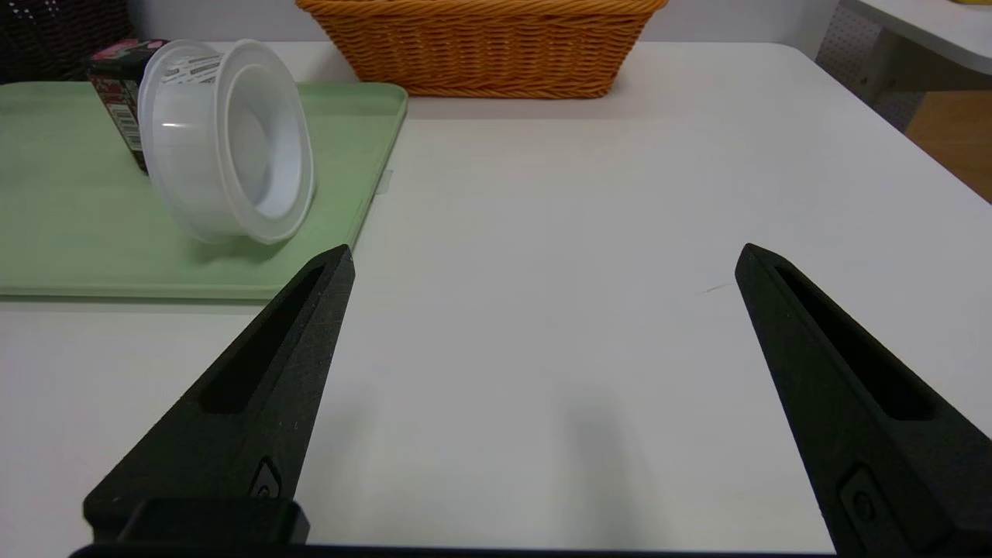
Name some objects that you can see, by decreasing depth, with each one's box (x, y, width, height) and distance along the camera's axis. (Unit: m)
1. orange wicker basket: [296, 0, 371, 98], 0.406 m
2. green tray: [0, 82, 407, 219], 0.317 m
3. black box: [85, 39, 83, 134], 0.300 m

